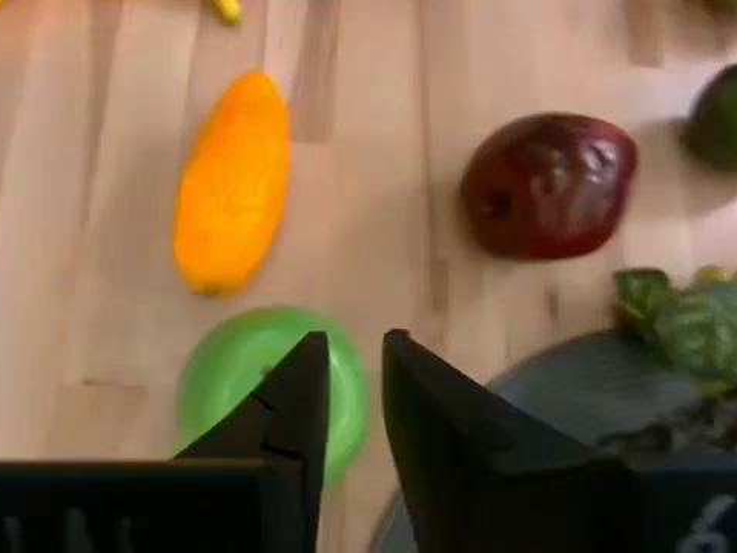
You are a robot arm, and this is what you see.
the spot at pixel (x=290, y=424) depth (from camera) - 6.6 centimeters
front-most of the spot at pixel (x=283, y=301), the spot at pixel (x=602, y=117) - the spot at pixel (x=283, y=301)
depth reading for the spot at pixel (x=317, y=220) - 27.5 centimeters
